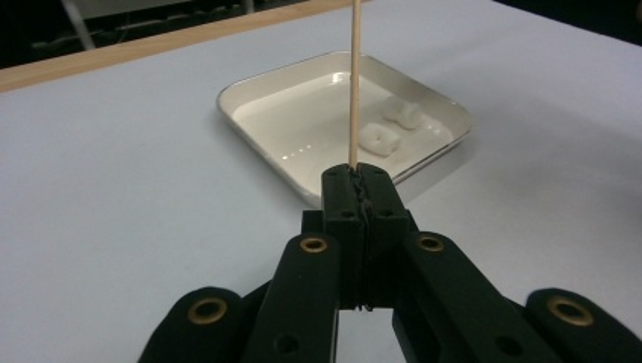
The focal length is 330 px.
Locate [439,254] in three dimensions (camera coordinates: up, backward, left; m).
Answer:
(-0.015, -0.069, -0.025)

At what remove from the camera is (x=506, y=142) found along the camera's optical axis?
0.252 metres

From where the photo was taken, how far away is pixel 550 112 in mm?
283

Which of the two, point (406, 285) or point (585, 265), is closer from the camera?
point (406, 285)

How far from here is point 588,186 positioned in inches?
8.71

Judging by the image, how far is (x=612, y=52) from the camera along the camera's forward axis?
1.232 ft

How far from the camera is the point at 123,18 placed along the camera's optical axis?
64.95 inches

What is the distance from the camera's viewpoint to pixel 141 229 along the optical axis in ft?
0.604

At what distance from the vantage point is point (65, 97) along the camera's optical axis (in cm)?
27.3

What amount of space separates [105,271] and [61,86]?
0.210 metres

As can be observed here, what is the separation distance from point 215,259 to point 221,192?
0.047 meters

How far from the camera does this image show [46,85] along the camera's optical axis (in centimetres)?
28.4

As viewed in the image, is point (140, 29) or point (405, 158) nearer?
point (405, 158)

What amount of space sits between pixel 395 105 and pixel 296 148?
99 mm

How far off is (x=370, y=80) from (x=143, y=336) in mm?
258

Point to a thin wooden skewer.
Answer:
(355, 83)

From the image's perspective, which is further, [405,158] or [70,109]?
[70,109]

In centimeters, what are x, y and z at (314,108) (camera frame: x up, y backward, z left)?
(6.1, -27.1, 0.6)
